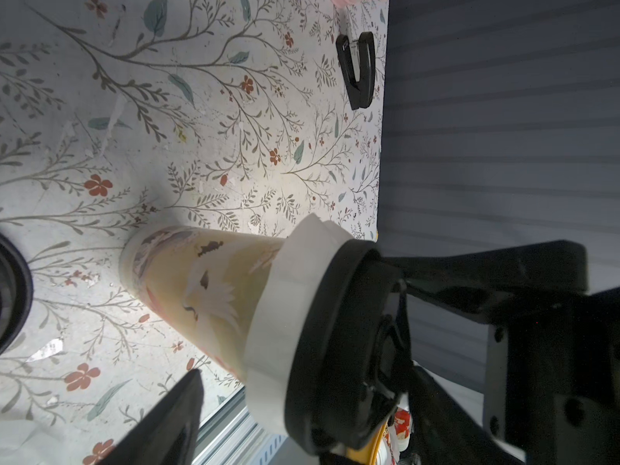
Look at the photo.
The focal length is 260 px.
### Guess how far the black round plastic lid located at (334, 342) is from the lens. [mm]
78

### Quick one: depth of the orange-red paper cup located at (190, 290), in mm?
123

### How far does the point at (137, 147) lie from the point of view of this shot, in mm?
184

